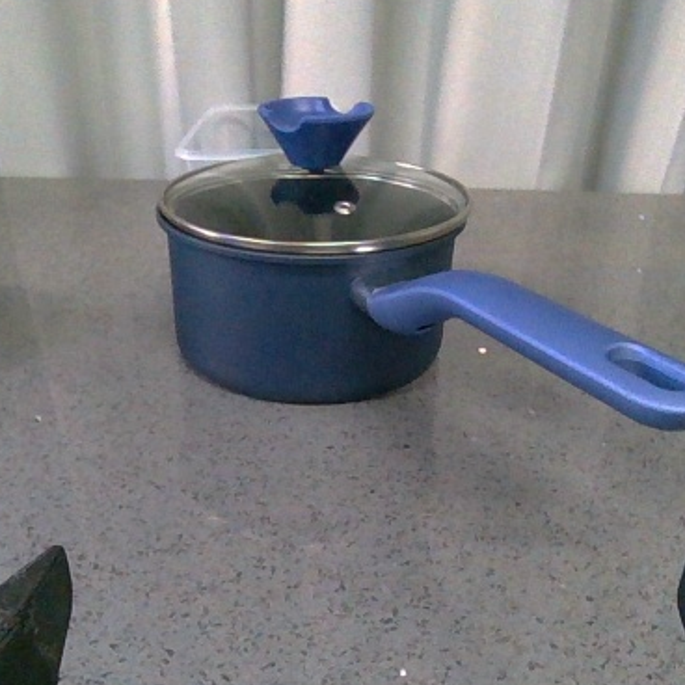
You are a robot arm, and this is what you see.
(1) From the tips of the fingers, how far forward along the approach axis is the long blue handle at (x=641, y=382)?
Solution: 121 mm.
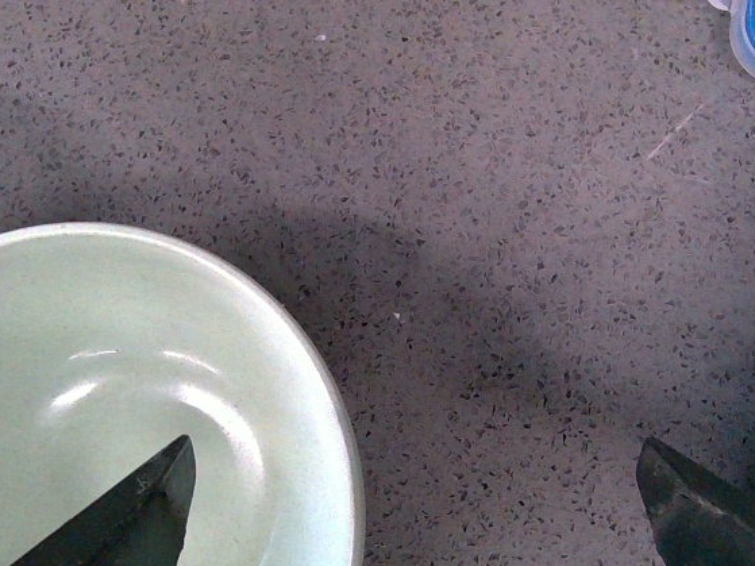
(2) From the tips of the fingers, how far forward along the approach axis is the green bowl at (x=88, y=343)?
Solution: 62 mm.
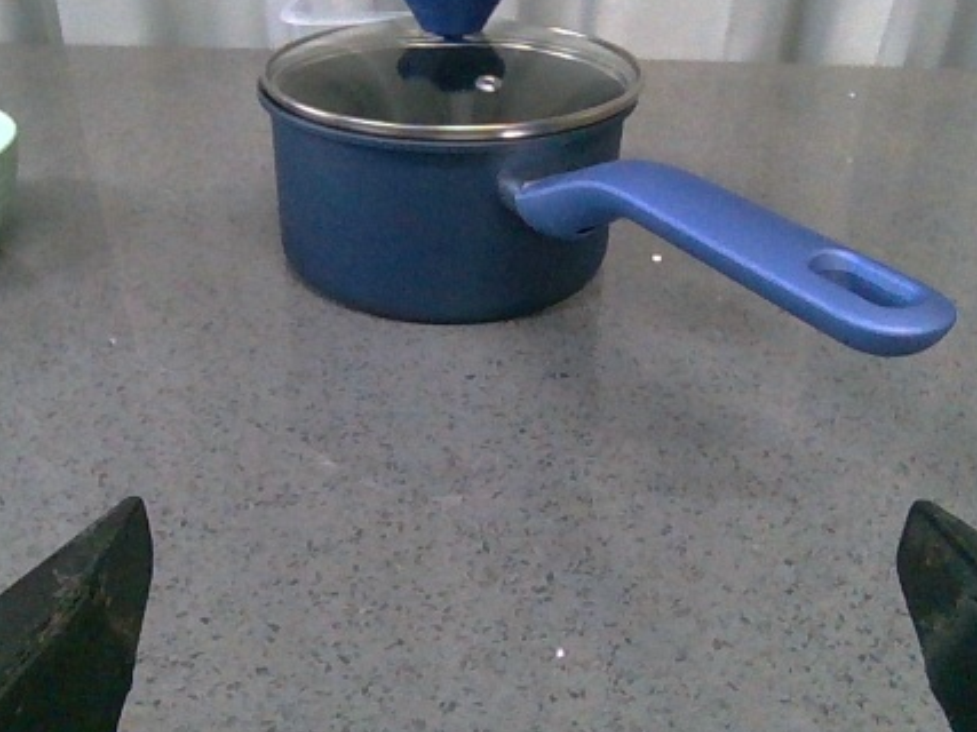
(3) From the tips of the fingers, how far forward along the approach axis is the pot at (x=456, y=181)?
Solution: 258 mm.
